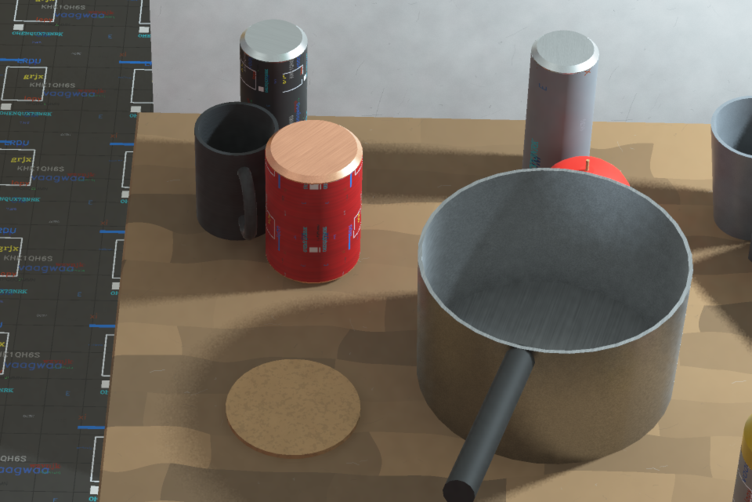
How far is the pot at [548, 294] away from the can at [313, 201] in metres? Tell me briefly. About 0.20 metres apart.
Looking at this photo, what's the depth of the can at [313, 201] in metres? Tell me briefly. Maybe 2.13 metres.
What distance is the coaster at [293, 409] from the camera at in metres? Tell me briefly. Somewhere near 2.08 metres.
Find the depth of the mug at [232, 169]. Measure in metres. Tell me briefly. Somewhere near 2.17 metres.
Give the depth of the pot at [548, 294] relative to the camera. Measure in metres. Answer in a sentence. I'd estimate 2.18 metres.
Can you estimate how far the mug at [232, 169] is from the spot at [231, 88] in metres? Answer in a sentence. They're about 0.51 metres apart.
Find the distance between the spot at [193, 489] and the camera. Measure in metres. Answer in a sentence. It's roughly 2.03 metres from the lens.
Which is further into the scene, the spot at [251, 458] or the spot at [231, 88]? Answer in a sentence. The spot at [231, 88] is further.
